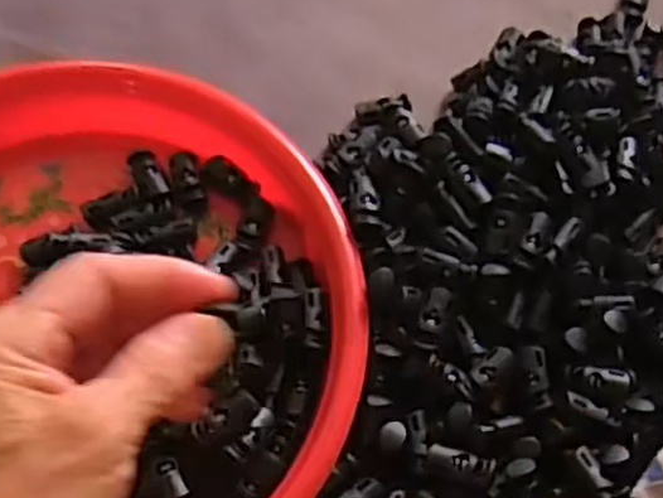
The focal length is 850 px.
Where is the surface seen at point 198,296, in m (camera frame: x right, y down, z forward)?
(-0.041, 0.016, 0.274)

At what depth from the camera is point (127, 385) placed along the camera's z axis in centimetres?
24.7

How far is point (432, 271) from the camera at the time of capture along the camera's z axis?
363 millimetres

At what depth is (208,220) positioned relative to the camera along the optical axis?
1.345ft

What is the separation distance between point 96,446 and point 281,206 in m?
0.189

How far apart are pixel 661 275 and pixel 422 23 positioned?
0.183 m

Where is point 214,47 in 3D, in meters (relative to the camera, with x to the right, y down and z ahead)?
(-0.057, -0.100, 0.451)

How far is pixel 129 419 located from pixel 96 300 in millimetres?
42

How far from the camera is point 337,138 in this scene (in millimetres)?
413

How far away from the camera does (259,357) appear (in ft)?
1.176

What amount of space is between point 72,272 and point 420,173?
171 mm

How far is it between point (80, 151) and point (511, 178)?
0.207 metres

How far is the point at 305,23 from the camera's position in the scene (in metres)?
0.455

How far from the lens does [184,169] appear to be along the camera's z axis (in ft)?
1.355

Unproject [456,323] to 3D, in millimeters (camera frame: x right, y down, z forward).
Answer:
(54, 32, 359)

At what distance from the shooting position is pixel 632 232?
38.0 cm

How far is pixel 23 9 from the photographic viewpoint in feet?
1.548
